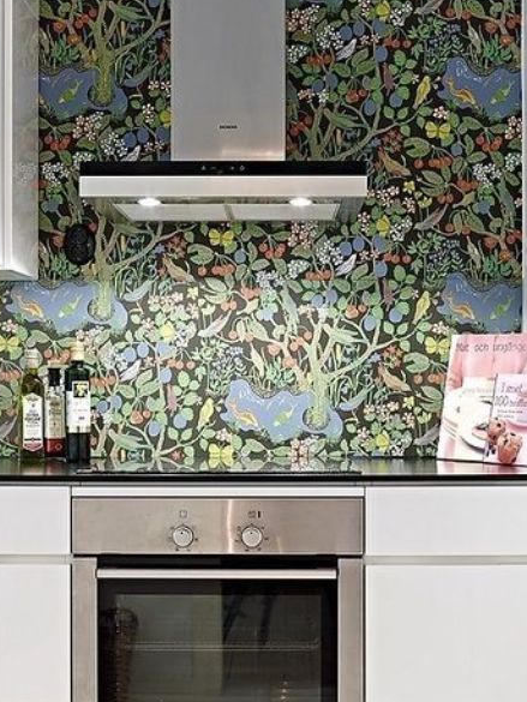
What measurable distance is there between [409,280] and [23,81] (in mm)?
1244

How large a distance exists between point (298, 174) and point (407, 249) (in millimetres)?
652

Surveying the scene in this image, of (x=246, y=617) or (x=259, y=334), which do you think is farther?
(x=259, y=334)

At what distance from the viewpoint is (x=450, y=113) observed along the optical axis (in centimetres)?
336

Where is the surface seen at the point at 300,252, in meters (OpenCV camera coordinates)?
(0.11, -0.29, 3.36)

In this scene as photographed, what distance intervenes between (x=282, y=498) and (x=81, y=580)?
54 cm

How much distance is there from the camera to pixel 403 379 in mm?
3346

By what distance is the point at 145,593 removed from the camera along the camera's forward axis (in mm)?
2787

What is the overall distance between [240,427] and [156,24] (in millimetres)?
1221

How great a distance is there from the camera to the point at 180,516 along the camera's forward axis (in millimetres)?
2780

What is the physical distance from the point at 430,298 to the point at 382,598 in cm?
98

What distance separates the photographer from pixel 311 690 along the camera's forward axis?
9.15ft

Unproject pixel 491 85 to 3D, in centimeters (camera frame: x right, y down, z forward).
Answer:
(67, -78, 336)

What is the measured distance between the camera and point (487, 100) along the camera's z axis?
3358mm

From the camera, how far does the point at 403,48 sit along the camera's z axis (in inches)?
132

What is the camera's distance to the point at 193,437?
11.0ft

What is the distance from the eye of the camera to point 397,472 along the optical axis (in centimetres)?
288

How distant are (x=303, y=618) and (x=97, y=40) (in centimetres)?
179

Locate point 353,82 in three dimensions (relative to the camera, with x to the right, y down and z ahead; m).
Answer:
(0.27, -0.80, 3.36)

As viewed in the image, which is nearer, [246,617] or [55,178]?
[246,617]
